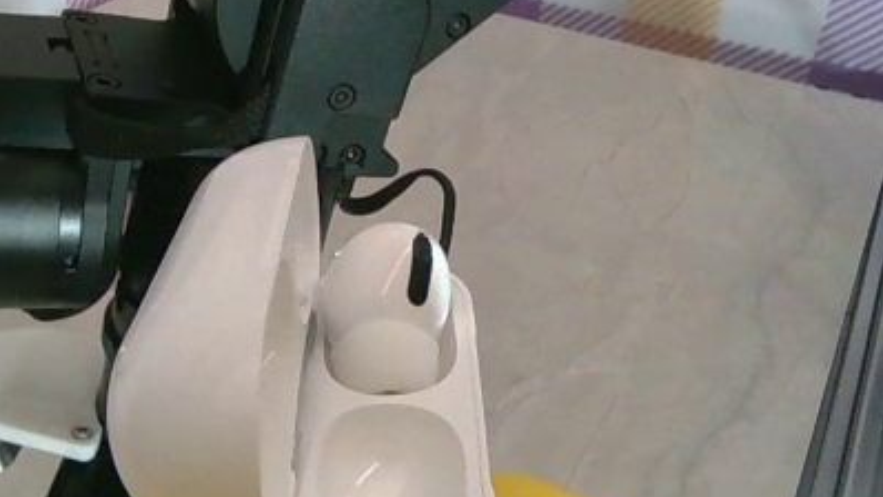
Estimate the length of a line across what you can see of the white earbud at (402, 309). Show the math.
Actual span ≈ 1.5 cm
Edges: (320, 309), (449, 309)
Span in the image = 449 - 320 = 129 px
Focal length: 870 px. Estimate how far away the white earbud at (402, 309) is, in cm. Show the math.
Depth = focal length * actual span / span in the image = 870 * 1.5 / 129 = 10.1 cm
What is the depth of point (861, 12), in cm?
73.7
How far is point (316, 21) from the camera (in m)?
0.182
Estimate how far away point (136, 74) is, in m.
0.205
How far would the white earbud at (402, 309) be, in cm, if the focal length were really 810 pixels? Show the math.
Depth = focal length * actual span / span in the image = 810 * 1.5 / 129 = 9.4 cm
